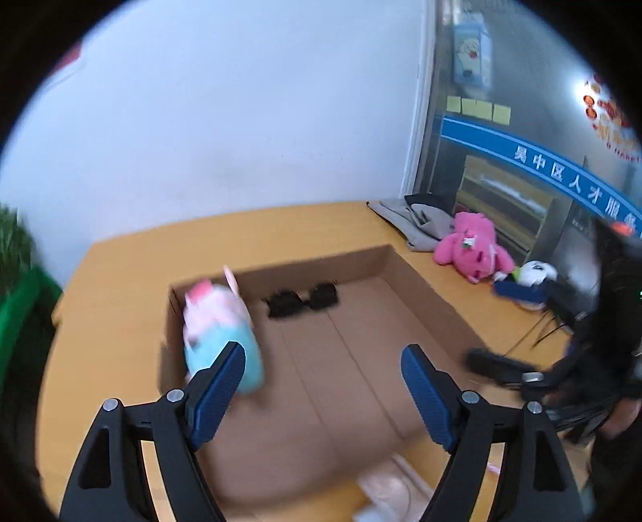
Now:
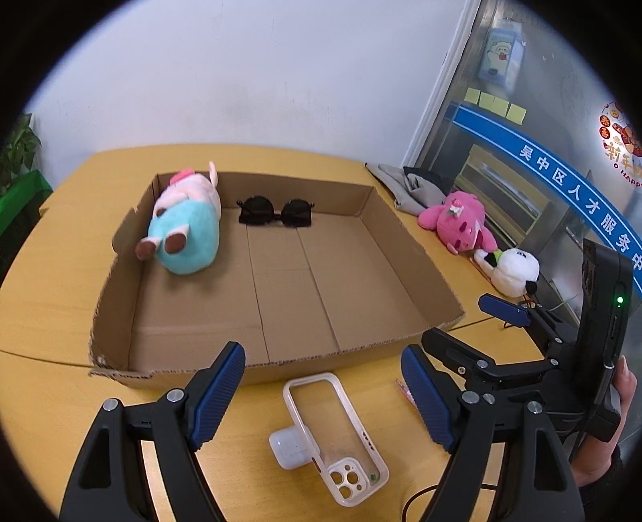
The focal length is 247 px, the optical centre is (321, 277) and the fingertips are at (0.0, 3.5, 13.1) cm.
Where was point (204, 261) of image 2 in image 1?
[256, 385]
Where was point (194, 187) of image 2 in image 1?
[220, 308]
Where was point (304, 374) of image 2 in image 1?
[373, 460]
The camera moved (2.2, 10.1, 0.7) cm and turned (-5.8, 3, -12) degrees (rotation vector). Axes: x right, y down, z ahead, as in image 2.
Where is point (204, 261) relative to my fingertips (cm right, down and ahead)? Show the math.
Match in image 1: (256, 385)
Lens distortion: too large to triangulate
Estimated depth: about 27.7 cm
Right of the camera: about -14.3 cm
Down from the camera: about -2.0 cm
Offset = (right, down, depth) - fingertips = (-14.3, -2.0, 27.7) - (0.0, 3.5, 13.1) = (-14.3, -5.5, 14.6) cm
Would closing now pinch that exact spot? no
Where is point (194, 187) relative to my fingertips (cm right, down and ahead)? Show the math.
Match in image 1: (220, 308)
Lens distortion: too large to triangulate
Estimated depth: about 26.9 cm
Right of the camera: about -16.1 cm
Down from the camera: about -11.5 cm
Offset = (right, down, depth) - fingertips = (-16.1, -11.5, 26.9) - (0.0, 3.5, 13.1) = (-16.1, -15.0, 13.8) cm
Would closing now pinch that exact spot? no
